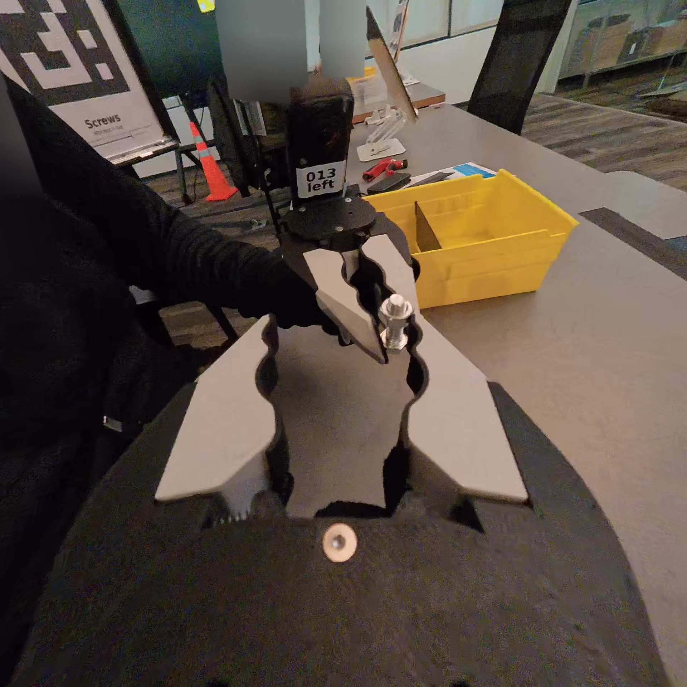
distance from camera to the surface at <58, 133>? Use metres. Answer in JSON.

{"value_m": 0.257}

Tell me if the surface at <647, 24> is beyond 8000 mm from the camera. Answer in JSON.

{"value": false}

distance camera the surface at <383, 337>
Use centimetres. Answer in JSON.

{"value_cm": 17.1}

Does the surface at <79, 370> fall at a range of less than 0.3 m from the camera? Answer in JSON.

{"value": true}

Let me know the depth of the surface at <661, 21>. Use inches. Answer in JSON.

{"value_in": 132.9}

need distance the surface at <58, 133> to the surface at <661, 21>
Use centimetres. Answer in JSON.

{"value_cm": 619.3}

